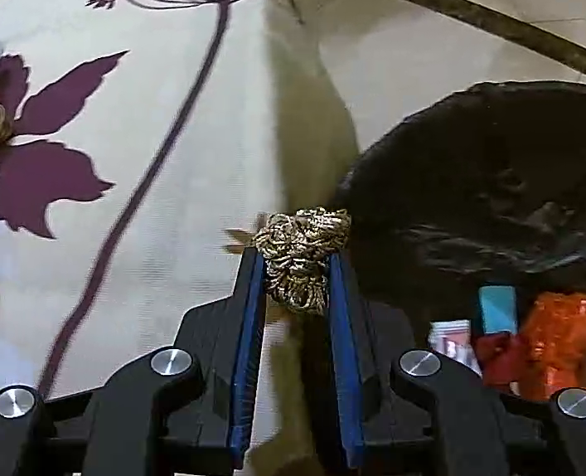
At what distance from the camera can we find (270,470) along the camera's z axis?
0.12 m

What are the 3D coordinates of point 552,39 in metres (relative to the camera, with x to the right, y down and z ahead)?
(0.640, -0.460, 1.066)

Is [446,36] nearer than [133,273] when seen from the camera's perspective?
No

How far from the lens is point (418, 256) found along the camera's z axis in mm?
287

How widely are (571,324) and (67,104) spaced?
27.0 cm

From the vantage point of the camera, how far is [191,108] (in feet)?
0.61

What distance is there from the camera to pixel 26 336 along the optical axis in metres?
0.14

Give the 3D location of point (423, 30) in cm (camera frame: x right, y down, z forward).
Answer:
(31.9, -49.5, 113.8)

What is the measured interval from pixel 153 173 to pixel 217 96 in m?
0.04

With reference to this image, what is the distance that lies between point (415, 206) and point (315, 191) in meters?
0.09

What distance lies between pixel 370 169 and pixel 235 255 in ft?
0.43

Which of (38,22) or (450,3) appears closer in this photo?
(38,22)

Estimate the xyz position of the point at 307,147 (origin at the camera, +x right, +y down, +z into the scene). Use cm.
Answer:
(0.6, -3.9, 21.7)

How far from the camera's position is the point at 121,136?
0.18m

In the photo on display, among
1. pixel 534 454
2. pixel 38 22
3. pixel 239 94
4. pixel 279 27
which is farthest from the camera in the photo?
pixel 38 22

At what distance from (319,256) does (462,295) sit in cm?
18.6

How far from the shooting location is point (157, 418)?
7.3 centimetres

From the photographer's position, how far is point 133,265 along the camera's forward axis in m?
0.15

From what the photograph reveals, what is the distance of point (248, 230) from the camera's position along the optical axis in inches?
6.07

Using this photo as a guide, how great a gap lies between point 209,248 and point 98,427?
88 millimetres

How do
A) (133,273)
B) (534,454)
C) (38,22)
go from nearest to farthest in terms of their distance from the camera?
(534,454)
(133,273)
(38,22)

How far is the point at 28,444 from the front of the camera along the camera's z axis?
0.211ft

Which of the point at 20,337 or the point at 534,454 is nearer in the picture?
the point at 534,454
